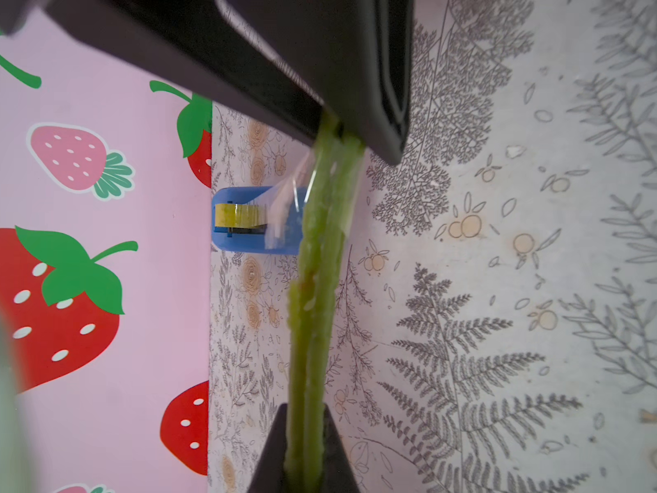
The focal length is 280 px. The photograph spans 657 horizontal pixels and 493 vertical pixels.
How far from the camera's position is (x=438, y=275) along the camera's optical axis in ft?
0.528

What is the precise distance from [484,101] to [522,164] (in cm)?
3.5

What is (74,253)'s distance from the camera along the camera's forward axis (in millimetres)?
299

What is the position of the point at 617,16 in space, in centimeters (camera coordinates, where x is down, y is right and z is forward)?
(-8.0, 10.7, 11.5)

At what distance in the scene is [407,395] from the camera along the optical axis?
175 millimetres

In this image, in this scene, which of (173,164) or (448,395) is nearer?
(448,395)

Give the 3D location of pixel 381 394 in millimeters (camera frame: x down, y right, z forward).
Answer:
(95, 35, 188)

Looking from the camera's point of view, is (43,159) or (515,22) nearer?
(515,22)

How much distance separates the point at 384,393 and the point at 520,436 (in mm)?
74

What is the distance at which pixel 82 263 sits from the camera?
304 millimetres

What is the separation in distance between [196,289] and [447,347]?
1.151 ft

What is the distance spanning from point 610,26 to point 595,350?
0.385 feet

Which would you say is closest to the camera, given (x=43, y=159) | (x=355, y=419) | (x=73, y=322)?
(x=355, y=419)

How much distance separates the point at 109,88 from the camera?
1.038 ft

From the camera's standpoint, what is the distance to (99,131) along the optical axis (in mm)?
311

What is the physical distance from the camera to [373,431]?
0.192 metres

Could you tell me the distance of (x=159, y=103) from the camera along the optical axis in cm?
35.5
